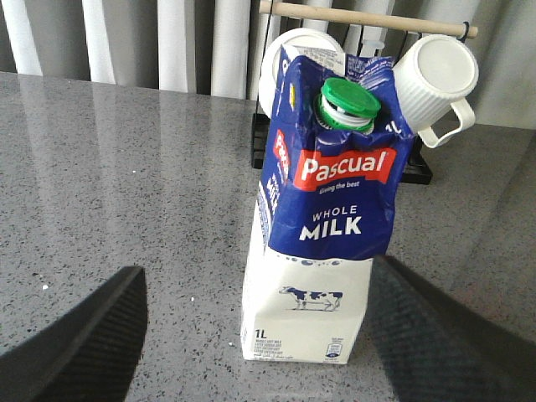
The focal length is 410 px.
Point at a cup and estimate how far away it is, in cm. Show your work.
Location: (436, 74)
Edges: (412, 46), (465, 128)
Size in pixels = √((465 − 412)² + (128 − 46)²) = 98 px
Physical size ≈ 10.0 cm
Depth = focal length × physical size / size in pixels = 410 × 10.0 / 98 = 41.8 cm
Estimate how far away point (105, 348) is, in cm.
8.5
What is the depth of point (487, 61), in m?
0.674
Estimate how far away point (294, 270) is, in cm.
22.9
